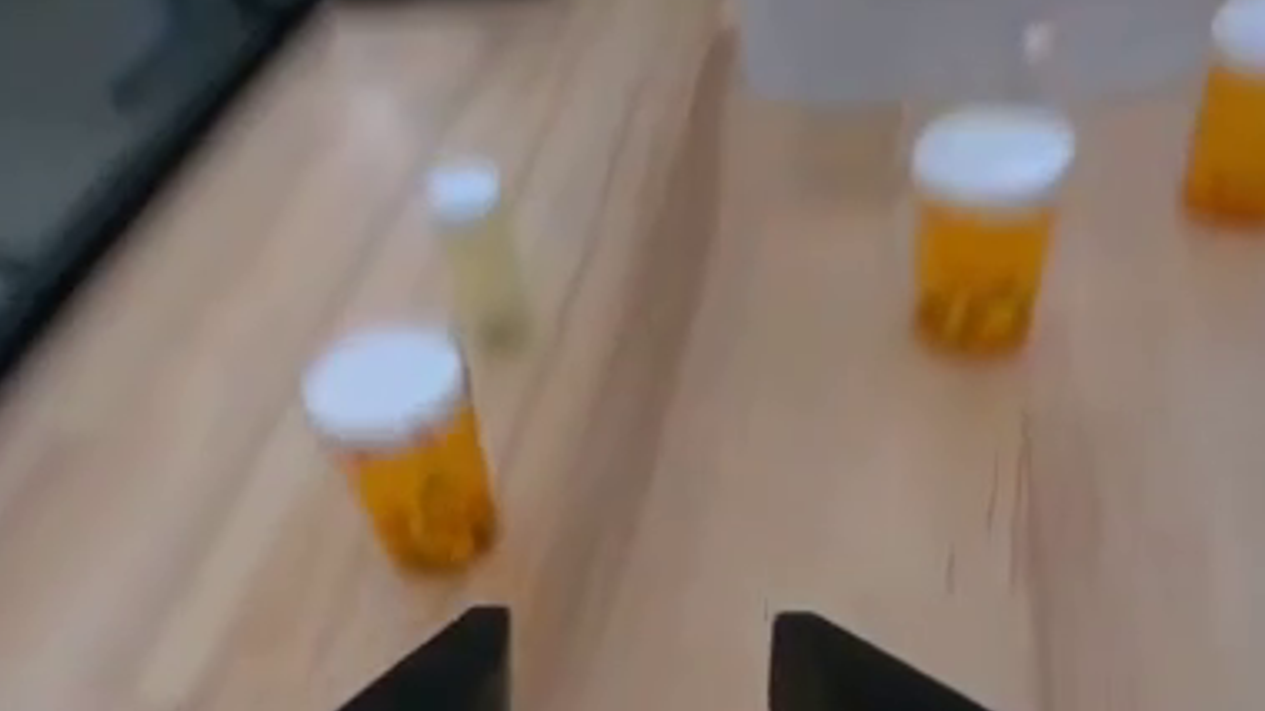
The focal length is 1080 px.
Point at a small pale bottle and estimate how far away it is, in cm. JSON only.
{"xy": [492, 305], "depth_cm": 38.9}
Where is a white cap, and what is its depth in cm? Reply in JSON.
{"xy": [388, 375], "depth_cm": 29.2}
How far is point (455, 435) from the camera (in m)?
0.296
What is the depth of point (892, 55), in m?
0.443
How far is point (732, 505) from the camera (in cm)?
32.8
